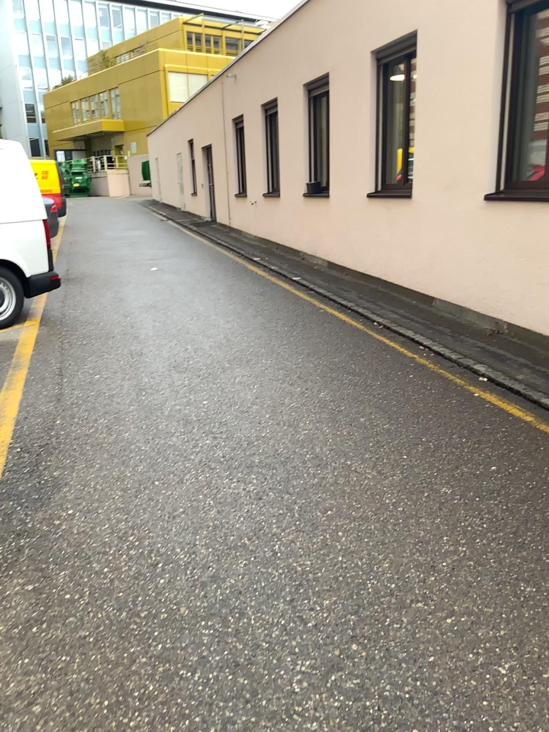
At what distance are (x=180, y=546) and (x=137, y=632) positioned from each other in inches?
20.6

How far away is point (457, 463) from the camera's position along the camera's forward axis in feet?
11.0

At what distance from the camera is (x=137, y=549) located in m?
2.57

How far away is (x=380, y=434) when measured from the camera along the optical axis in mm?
3727

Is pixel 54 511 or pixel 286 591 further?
pixel 54 511

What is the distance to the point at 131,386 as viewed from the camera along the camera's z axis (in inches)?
177

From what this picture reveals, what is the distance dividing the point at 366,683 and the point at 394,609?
36 centimetres

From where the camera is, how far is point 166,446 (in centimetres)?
357

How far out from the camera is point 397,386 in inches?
179

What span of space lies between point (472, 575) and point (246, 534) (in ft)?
3.13

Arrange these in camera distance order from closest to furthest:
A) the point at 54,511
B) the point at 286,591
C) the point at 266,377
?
the point at 286,591 < the point at 54,511 < the point at 266,377

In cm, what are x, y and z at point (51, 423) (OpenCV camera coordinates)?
(-140, 41, 383)

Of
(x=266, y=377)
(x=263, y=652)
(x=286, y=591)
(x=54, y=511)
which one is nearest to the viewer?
(x=263, y=652)

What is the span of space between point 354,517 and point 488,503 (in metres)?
0.68

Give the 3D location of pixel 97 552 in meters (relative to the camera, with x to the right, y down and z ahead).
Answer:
(-0.74, 0.81, 2.55)

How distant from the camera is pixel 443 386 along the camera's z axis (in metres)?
4.53

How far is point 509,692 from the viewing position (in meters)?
1.87

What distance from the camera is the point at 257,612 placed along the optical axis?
220cm

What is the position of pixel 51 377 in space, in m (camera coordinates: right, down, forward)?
(-1.69, 0.15, 4.64)

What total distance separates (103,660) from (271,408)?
2308 mm

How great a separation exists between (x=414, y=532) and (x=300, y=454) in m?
0.94
